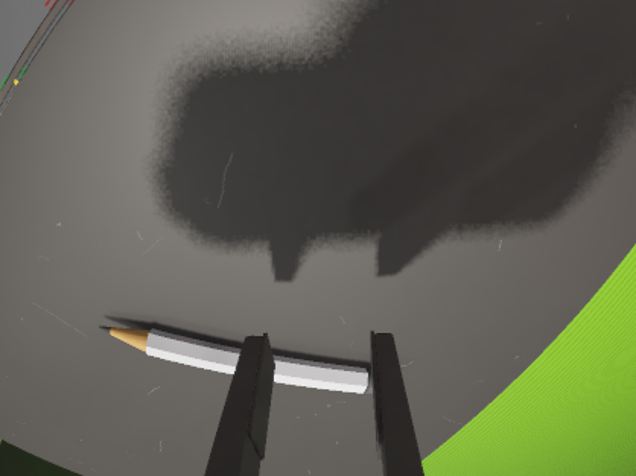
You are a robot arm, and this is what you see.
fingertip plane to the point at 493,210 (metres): 0.030
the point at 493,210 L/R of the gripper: right
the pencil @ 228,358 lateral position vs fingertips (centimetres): left 3.6
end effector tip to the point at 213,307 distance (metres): 0.050
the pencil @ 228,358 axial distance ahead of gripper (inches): 0.9
